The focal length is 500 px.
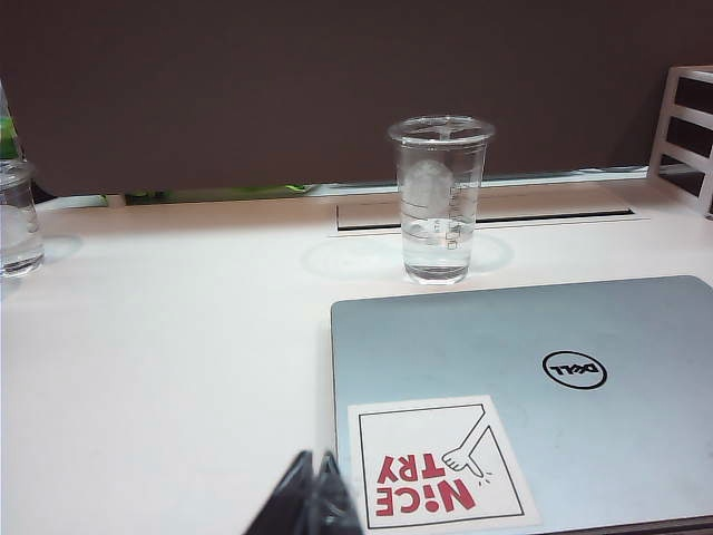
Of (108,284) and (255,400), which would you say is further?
(108,284)

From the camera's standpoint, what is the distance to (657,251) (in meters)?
0.540

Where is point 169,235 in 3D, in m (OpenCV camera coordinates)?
(-0.241, -0.041, 0.623)

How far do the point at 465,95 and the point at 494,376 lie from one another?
1.503 ft

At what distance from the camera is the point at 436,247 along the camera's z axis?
0.475 meters

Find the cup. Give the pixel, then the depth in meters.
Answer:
(440, 201), 0.448 meters

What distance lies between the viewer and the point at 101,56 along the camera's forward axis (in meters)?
0.634

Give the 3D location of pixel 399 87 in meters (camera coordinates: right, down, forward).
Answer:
(0.044, -0.239, 0.667)

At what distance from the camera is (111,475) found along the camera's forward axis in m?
0.298

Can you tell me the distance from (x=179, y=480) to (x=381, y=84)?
0.536m

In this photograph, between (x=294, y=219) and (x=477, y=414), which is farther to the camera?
(x=294, y=219)

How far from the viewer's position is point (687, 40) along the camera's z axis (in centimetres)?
65.2

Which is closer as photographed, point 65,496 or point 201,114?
point 65,496

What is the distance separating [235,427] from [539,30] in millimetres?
592

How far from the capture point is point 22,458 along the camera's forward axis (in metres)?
0.311

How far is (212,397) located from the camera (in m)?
0.356

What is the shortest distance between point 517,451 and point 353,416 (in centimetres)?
9.6

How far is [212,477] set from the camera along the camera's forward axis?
11.59 inches
